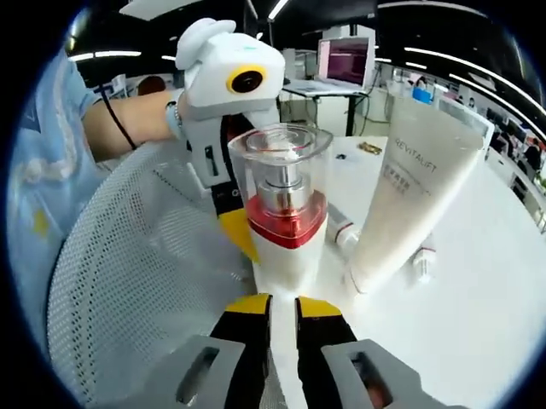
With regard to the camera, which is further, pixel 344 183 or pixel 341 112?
pixel 341 112

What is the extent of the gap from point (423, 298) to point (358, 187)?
0.718 ft

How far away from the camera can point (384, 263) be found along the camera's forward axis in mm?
108

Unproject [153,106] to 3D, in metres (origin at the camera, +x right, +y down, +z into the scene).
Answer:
(-0.160, -0.130, 0.147)

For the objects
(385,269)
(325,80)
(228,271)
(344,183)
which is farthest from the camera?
(325,80)

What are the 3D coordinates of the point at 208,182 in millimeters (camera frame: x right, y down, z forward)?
(-56, -22, 124)

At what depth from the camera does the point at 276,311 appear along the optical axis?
0.168m

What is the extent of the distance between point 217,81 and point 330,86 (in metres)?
0.669

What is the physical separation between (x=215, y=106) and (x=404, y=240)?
0.513ft

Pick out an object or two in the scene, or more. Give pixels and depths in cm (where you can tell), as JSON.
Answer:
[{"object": "white mesh basket", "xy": [136, 273]}, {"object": "white Revitalift tube", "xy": [409, 187], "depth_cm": 7.7}]

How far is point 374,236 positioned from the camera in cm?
11.2

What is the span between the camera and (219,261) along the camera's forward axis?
21.0 cm

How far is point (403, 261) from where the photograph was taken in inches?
3.91

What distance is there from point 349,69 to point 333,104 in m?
1.303

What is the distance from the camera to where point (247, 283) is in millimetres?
195

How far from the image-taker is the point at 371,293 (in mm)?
172

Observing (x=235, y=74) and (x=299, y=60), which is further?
(x=299, y=60)

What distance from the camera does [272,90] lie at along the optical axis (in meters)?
0.119
